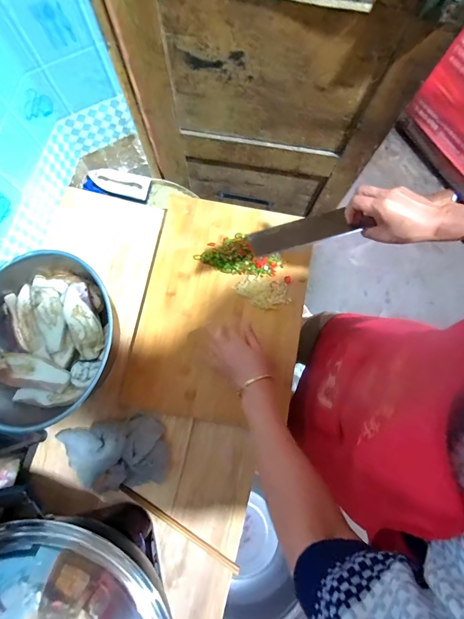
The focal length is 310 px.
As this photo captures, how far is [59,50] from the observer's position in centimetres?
53.5

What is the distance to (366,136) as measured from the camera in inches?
30.58

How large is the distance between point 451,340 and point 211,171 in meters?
0.92

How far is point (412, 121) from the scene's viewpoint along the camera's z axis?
1.56 meters

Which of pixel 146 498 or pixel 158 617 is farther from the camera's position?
pixel 146 498

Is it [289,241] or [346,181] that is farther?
[346,181]

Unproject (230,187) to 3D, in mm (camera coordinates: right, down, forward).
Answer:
(-5, -437, 1110)

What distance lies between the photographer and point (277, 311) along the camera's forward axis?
63.0 centimetres

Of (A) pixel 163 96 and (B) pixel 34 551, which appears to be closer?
(B) pixel 34 551

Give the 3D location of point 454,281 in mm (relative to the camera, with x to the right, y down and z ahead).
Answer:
(1006, -126, 1400)

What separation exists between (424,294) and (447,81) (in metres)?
0.92

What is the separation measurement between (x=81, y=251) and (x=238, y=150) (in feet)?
1.74

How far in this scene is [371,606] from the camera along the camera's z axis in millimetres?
216

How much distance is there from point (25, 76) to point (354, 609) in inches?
32.46

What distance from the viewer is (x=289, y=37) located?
58.2cm

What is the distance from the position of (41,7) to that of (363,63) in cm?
56.0

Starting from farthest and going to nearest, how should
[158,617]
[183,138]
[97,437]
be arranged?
1. [183,138]
2. [97,437]
3. [158,617]

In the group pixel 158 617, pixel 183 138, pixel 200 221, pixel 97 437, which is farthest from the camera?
pixel 183 138

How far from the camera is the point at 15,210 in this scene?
0.58 m

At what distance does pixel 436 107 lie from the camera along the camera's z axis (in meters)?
1.42

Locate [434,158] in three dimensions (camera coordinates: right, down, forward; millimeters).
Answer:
(1024, -761, 1562)

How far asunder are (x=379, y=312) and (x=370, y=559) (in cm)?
136.6

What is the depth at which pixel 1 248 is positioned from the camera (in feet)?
1.88
